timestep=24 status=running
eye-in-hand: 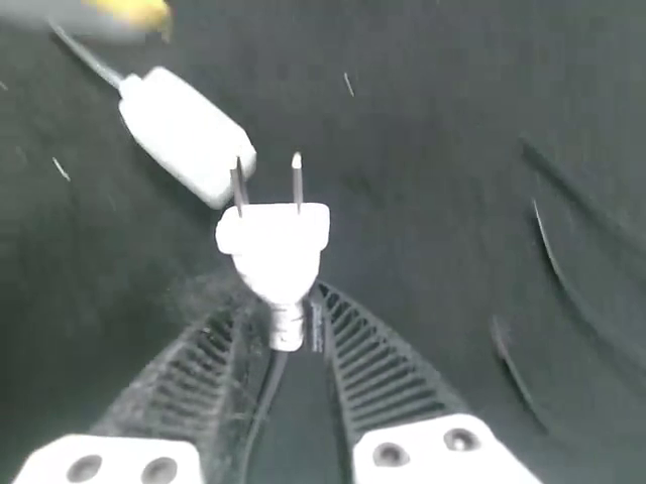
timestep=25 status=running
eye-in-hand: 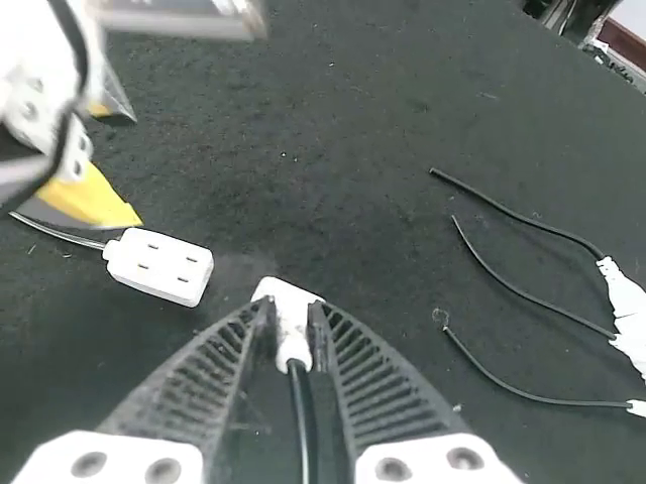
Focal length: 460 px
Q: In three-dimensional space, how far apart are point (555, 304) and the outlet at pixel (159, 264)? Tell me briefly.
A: Approximately 0.245m.
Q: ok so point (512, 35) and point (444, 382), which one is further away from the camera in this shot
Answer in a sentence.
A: Point (512, 35) is the more distant one.
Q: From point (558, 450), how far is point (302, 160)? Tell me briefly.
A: Best guess: 0.230m.
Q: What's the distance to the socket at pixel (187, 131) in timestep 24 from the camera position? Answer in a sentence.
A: The socket at pixel (187, 131) in timestep 24 sits about 0.192m away.
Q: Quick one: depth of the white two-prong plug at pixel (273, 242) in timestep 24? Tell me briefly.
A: 0.106m.
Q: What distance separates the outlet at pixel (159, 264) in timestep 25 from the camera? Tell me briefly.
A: About 0.244m.
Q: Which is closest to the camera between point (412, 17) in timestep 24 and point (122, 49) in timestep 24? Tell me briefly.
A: Closer: point (122, 49) in timestep 24
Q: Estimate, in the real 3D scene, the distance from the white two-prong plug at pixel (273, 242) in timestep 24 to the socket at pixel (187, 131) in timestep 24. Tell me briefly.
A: Estimated: 0.106m.
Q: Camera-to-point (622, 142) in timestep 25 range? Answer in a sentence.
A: I'd estimate 0.355m.
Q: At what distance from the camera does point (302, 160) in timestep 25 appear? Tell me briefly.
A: 0.295m.
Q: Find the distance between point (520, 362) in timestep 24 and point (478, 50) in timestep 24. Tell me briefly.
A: roughly 0.169m
